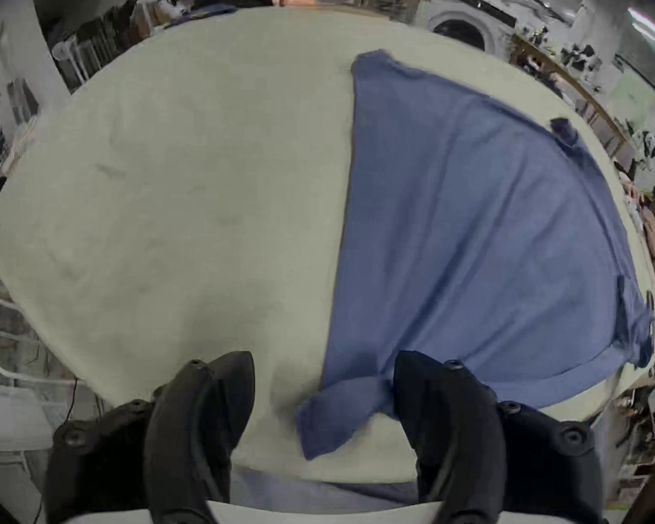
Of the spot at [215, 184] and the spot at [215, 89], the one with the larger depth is the spot at [215, 89].
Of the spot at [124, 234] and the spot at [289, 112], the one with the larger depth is the spot at [289, 112].
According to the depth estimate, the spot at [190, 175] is 17 cm from the camera.
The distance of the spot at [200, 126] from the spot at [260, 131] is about 7 cm.
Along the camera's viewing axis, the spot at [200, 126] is 19 cm out.
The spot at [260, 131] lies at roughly 19 cm from the camera.
